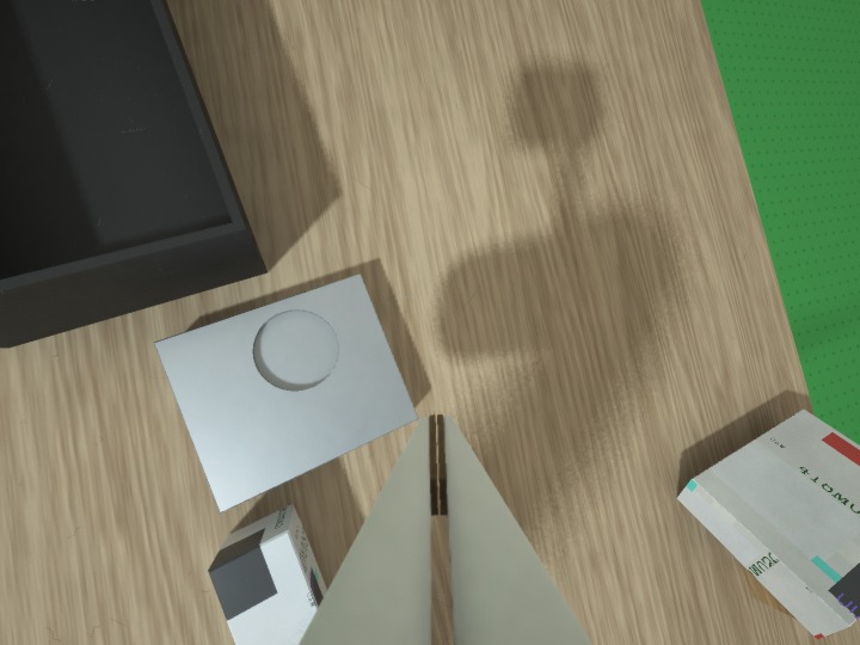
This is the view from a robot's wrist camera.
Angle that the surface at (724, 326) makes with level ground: 0°
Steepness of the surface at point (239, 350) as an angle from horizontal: 0°
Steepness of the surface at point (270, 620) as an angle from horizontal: 0°
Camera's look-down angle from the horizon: 72°
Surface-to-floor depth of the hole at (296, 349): 0.5 centimetres
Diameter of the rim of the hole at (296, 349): 3.9 centimetres
